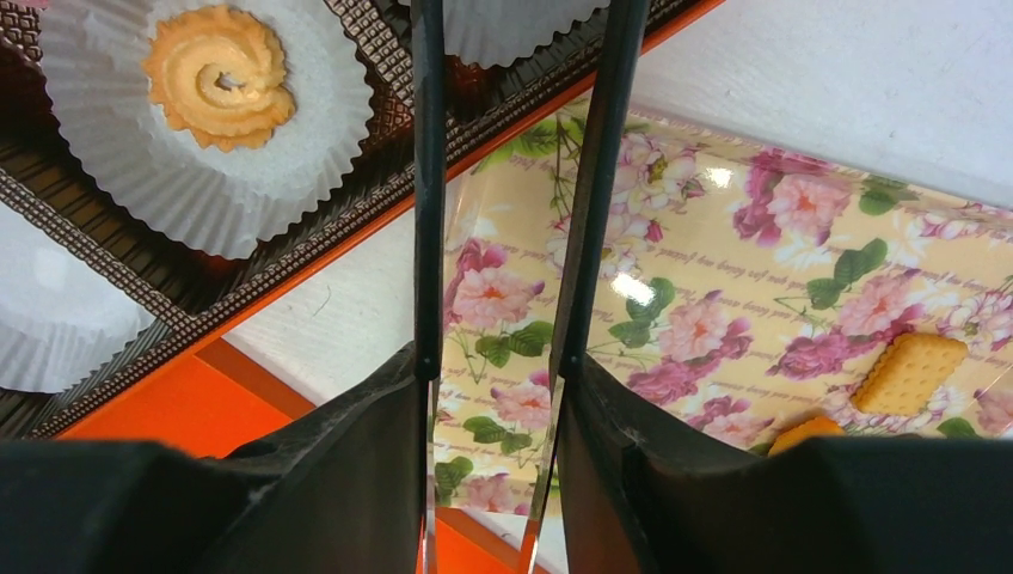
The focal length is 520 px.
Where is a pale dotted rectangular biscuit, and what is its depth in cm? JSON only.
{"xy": [919, 359], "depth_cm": 23.3}
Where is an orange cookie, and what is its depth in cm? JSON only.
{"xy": [216, 60], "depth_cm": 15.0}
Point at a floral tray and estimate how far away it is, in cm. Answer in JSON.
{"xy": [783, 257], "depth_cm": 21.0}
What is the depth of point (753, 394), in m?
0.252
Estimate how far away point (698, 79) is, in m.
0.174
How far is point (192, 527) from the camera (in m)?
0.038
